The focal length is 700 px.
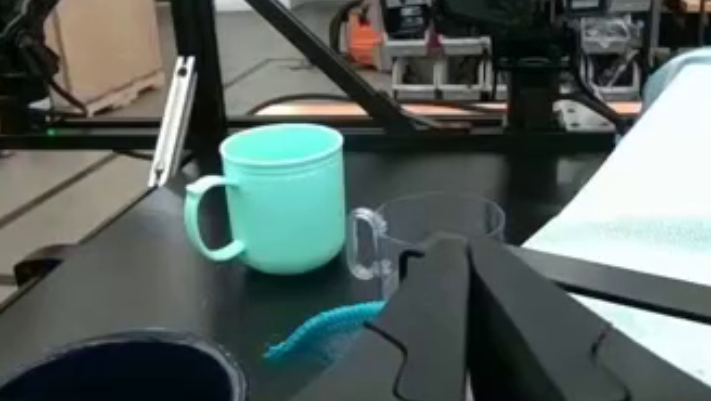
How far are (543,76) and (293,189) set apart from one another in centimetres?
34.3

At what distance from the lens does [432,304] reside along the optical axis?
0.080 m

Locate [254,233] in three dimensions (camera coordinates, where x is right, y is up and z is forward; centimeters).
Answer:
(-6.8, -2.1, 48.8)

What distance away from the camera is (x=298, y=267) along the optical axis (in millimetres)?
501

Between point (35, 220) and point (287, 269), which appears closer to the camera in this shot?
point (287, 269)

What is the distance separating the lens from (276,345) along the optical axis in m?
0.430

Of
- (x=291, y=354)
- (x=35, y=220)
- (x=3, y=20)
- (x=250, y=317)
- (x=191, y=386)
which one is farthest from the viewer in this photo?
(x=35, y=220)

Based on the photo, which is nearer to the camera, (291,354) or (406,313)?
(406,313)

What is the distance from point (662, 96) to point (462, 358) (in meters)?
0.335

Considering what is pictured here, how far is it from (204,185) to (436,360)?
1.360ft

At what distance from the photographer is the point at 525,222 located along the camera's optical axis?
0.560 metres

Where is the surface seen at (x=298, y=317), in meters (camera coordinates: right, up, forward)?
(-0.036, -0.075, 0.462)

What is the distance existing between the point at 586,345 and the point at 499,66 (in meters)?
0.674

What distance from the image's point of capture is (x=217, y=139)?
79.5 centimetres

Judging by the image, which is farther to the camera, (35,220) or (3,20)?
(35,220)

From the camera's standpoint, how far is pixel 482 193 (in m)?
0.615

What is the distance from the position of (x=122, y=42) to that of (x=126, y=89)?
0.250 m

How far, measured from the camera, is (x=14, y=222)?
275.1 cm

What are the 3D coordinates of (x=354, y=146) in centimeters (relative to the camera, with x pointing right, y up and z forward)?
(0.0, 5.9, 74.9)

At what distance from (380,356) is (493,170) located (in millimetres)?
615

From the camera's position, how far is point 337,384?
0.208 ft

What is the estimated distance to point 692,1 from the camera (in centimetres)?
225.8

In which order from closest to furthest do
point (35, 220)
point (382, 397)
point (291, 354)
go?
1. point (382, 397)
2. point (291, 354)
3. point (35, 220)
